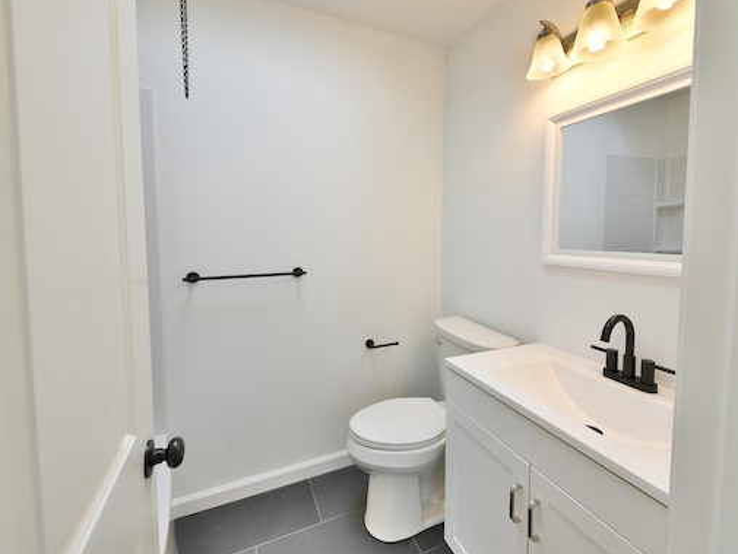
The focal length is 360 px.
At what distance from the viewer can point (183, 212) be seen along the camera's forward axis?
5.31 feet

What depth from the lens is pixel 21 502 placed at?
31 centimetres

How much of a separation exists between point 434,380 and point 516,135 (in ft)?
4.69

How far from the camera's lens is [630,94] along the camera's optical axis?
1113mm

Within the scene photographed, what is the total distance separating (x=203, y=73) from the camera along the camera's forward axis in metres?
1.62

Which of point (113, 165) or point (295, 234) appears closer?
point (113, 165)

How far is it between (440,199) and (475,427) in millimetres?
1370

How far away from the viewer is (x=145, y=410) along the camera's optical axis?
71 centimetres

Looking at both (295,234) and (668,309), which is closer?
(668,309)

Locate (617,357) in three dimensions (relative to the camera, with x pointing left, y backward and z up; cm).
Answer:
(-80, -110, -26)

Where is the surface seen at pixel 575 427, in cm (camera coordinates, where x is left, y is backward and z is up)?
(-50, -84, -37)

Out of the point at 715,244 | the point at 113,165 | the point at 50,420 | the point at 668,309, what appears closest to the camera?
the point at 715,244

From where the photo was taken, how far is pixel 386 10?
1.75 meters

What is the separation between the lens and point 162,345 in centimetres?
161

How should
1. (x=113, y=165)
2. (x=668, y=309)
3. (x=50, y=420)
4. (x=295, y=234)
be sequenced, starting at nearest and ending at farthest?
(x=50, y=420) → (x=113, y=165) → (x=668, y=309) → (x=295, y=234)

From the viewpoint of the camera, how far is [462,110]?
193 cm

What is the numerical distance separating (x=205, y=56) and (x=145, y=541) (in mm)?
1759

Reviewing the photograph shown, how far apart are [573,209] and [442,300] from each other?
98 cm

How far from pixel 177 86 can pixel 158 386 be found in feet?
4.25

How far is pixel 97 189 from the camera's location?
49 centimetres

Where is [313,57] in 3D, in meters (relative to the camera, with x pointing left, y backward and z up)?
(0.27, -1.80, 1.08)

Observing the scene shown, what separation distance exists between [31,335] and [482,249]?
1.72m
